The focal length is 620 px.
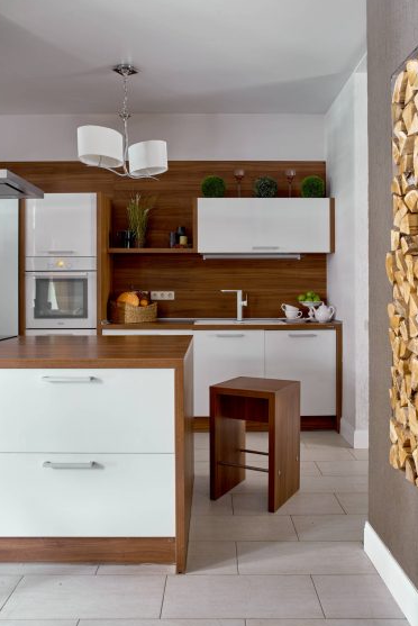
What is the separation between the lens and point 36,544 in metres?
2.63

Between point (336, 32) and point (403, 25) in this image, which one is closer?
point (403, 25)

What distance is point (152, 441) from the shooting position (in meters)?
2.57

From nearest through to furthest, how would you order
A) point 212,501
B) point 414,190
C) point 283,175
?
point 414,190 < point 212,501 < point 283,175

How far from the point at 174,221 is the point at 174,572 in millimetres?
3593

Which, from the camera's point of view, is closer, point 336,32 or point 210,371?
point 336,32

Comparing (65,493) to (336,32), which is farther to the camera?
(336,32)

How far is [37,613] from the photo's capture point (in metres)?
2.28

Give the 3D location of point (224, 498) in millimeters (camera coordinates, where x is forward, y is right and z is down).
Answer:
(3513, 86, 1041)

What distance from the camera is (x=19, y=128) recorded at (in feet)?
18.1

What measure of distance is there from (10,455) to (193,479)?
136cm

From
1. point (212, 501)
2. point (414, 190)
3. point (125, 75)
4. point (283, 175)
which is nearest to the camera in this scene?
point (414, 190)

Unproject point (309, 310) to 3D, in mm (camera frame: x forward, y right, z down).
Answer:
(5342, 871, -21)

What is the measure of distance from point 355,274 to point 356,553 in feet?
7.60

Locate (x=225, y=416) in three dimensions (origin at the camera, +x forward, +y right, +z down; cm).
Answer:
(353, 9, 59)

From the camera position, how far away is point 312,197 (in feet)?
17.2

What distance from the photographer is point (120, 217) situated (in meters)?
5.64

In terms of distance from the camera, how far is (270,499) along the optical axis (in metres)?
3.29

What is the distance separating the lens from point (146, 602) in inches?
91.9

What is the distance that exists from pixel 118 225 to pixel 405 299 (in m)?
3.86

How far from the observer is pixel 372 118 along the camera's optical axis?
2672 millimetres

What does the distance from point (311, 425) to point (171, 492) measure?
2.79m

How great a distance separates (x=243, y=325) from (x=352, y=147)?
1631 millimetres
